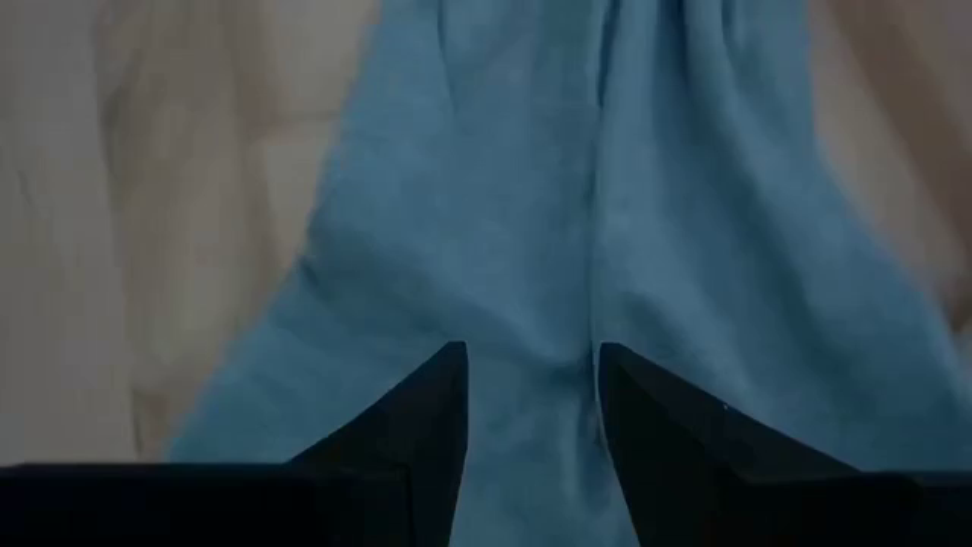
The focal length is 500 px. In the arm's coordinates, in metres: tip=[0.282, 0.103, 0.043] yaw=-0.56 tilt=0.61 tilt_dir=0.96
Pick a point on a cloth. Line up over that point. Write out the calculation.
Cloth: at (582, 198)
Spot straight below the gripper: (517, 372)
Gap right in the image ≈ 0.024 m
Gap up in the image ≈ 0.062 m
Image right, in the arm's axes = (cos(yaw), sin(yaw)) = (cos(-0.56), sin(-0.56)) = (0.847, -0.531)
Image up, in the arm's axes = (-sin(yaw), cos(yaw)) = (0.531, 0.847)
Move = gap right × image right + gap up × image up = 0.024 × (0.847, -0.531) + 0.062 × (0.531, 0.847) = (0.053, 0.040) m
New position = tip + move = (0.282, 0.103) + (0.053, 0.040) = (0.335, 0.143) m
Length of the move = √(0.053² + 0.040²) = 0.066 m
Already lined up (within 0.02 m)? 0.066 ≥ 0.02, so no
